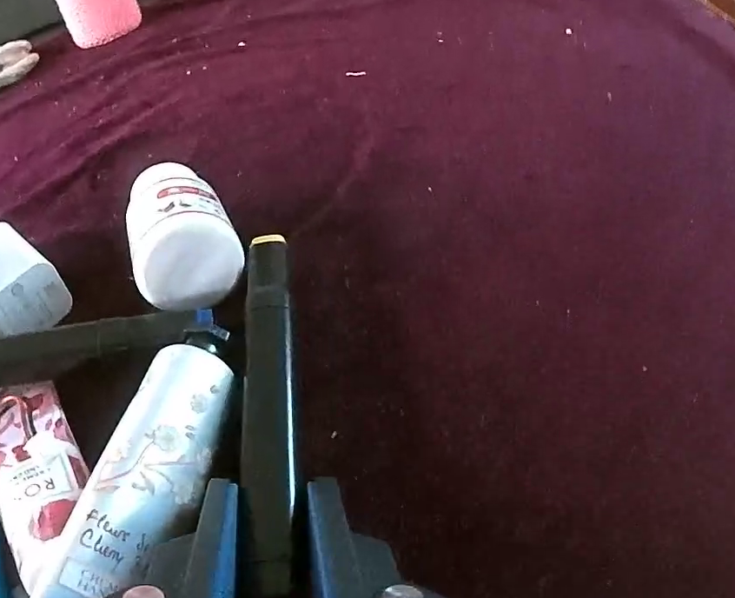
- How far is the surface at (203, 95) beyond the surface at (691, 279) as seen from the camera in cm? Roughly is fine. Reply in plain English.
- Something like 14 centimetres.
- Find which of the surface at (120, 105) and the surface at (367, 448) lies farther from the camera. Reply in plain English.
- It would be the surface at (120, 105).
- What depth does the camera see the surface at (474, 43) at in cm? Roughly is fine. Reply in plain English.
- 32 centimetres.
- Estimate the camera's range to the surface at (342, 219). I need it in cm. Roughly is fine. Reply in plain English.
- Depth: 20 centimetres.
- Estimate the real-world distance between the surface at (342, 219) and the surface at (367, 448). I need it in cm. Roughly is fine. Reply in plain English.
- Just about 10 centimetres.
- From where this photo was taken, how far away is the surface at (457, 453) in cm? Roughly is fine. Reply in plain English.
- I'd estimate 13 centimetres.
